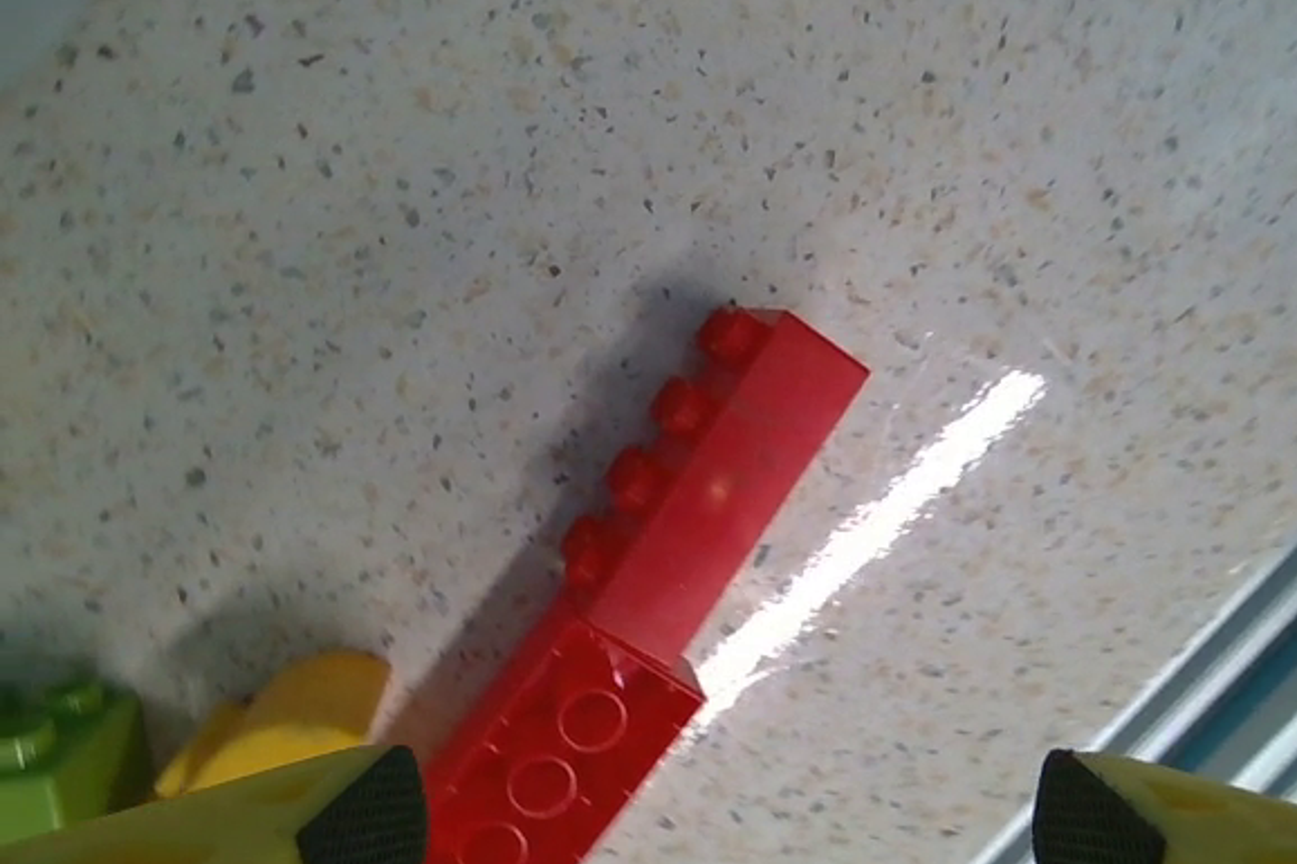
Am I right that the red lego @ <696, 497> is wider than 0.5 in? Yes
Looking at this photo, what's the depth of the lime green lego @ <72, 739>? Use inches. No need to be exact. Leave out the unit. 6
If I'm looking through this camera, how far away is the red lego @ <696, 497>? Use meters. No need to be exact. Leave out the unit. 0.15
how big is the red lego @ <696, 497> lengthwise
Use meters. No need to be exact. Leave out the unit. 0.06
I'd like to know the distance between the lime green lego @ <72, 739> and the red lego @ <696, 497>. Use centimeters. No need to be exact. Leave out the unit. 11
